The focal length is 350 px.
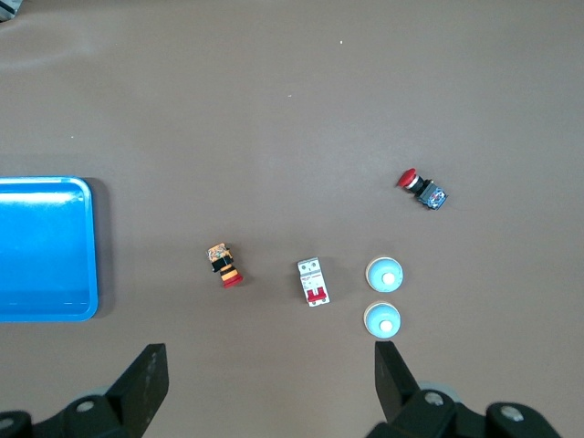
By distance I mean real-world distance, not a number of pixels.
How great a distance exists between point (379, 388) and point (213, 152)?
21.90 inches

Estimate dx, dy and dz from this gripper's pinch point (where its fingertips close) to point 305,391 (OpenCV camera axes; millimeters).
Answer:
(32, 262, 500)

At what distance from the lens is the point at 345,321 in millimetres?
649

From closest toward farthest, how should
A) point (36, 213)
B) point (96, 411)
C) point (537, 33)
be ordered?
point (96, 411) → point (537, 33) → point (36, 213)

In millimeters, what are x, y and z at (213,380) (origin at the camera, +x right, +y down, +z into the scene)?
(-154, 304, 669)

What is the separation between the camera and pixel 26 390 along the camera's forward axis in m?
0.69

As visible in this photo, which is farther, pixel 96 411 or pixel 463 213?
pixel 463 213

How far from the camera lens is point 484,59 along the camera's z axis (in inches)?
23.60

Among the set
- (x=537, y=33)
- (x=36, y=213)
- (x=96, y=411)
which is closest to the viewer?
(x=96, y=411)

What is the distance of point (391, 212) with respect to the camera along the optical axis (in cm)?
62.9

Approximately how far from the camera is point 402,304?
643 mm

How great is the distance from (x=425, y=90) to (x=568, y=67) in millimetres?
242

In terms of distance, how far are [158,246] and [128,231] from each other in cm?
6.3

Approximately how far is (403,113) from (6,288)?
804 mm

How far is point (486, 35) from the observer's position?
59.6 cm

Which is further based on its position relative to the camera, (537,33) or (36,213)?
(36,213)

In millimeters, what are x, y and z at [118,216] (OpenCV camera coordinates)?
(-324, -7, 648)

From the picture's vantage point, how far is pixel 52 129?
0.64m

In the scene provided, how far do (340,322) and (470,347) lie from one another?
0.24 meters

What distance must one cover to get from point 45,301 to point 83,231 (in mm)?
159

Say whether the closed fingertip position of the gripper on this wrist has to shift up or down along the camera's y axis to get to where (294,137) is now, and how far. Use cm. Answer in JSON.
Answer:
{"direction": "up", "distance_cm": 20.7}

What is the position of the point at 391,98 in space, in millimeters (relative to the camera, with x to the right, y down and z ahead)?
(169, -213, 612)

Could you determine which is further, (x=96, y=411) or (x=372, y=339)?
(x=372, y=339)

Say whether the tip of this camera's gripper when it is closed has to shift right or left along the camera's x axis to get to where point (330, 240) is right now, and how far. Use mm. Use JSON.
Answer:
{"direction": "right", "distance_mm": 77}

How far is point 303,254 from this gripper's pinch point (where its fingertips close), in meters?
0.48

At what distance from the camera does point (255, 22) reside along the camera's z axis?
60.9 cm

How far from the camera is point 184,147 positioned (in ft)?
2.08
